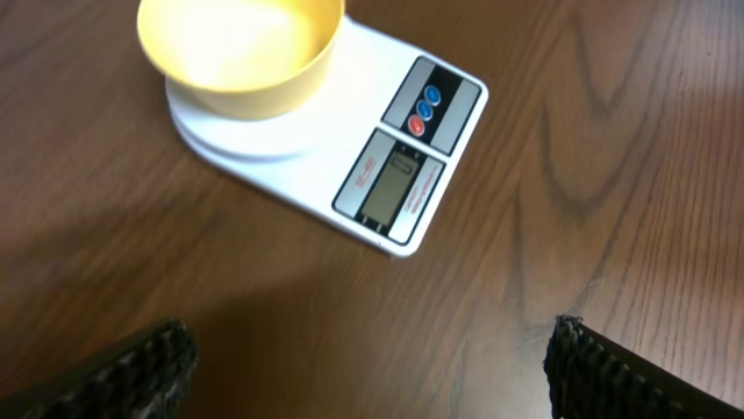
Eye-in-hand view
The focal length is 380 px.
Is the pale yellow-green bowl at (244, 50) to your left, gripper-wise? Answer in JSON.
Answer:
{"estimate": true}
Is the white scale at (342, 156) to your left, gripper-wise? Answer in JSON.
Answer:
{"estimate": true}
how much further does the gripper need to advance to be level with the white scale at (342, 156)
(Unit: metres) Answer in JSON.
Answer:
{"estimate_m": 0.172}
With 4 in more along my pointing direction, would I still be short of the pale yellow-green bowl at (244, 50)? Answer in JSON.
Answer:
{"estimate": true}
